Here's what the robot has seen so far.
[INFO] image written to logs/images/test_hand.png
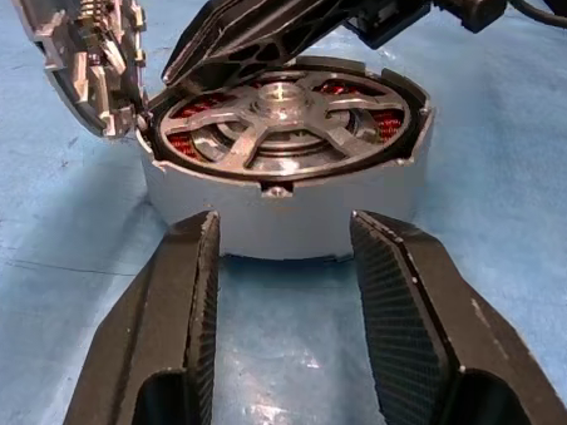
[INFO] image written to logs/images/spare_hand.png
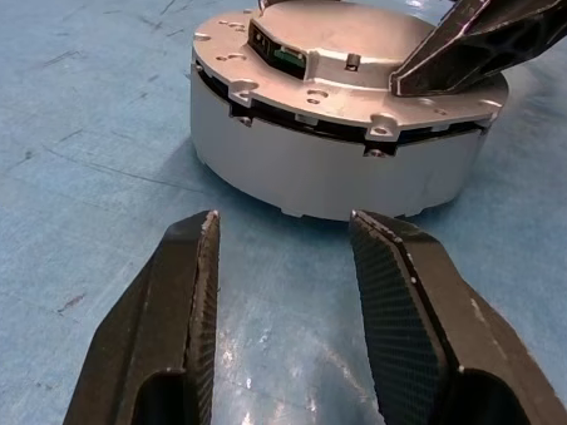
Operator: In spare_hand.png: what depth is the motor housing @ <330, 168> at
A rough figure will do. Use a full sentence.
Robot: From where the picture was taken, the motor housing @ <330, 168> is about 5 in away.
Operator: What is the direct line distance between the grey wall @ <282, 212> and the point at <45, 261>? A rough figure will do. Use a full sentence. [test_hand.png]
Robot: A straight line from the grey wall @ <282, 212> to the point at <45, 261> would be 3 in long.
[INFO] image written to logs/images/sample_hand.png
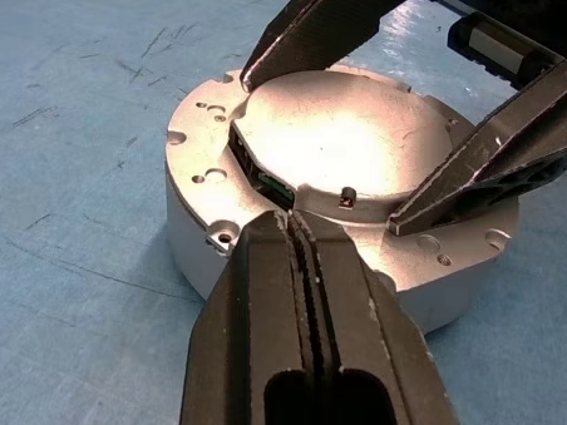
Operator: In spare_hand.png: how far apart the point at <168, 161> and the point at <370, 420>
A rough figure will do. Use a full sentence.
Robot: The segment joining the point at <168, 161> and the point at <370, 420> has a length of 4 in.
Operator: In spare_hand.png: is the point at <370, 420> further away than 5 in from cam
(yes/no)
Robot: no
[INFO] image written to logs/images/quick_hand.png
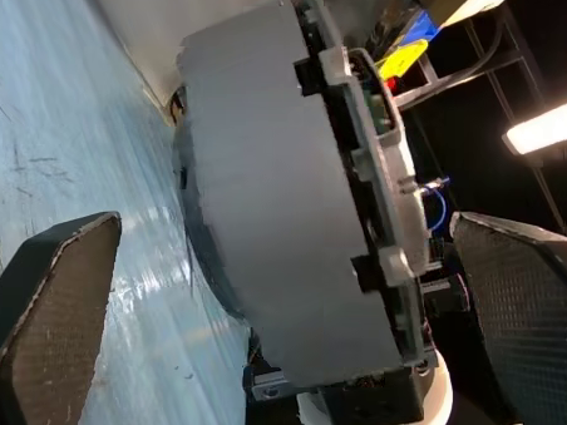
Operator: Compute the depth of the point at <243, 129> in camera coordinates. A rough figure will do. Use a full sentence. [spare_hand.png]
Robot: The point at <243, 129> appears at a camera distance of 5 in.
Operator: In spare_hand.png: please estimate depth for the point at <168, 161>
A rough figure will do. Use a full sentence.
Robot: The estimated depth of the point at <168, 161> from the camera is 6 in.
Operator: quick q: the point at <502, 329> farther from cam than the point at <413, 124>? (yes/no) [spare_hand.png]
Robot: no
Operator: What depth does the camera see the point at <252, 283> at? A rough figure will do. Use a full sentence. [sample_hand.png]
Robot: The point at <252, 283> is at a depth of 3 in.
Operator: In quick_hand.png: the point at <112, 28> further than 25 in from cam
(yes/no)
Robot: yes
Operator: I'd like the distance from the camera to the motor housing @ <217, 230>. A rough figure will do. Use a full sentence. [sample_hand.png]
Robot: Seen from the camera, the motor housing @ <217, 230> lies at a depth of 4 in.
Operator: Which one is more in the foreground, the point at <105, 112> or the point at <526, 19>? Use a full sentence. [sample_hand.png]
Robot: Depth-wise, of the point at <105, 112> and the point at <526, 19>, the nearer is the point at <526, 19>.
